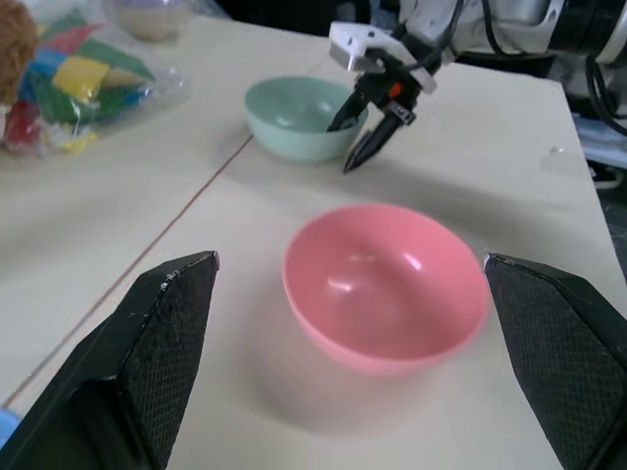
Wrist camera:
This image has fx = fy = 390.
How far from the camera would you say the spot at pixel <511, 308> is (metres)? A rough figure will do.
roughly 0.09 metres
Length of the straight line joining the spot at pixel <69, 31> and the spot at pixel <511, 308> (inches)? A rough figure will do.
roughly 21 inches
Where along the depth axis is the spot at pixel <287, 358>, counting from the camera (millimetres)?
roughly 247 millimetres
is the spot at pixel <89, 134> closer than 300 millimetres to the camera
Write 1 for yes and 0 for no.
0
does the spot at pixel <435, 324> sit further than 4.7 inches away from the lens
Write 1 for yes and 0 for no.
1
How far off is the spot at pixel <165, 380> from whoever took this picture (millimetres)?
roughly 68 millimetres
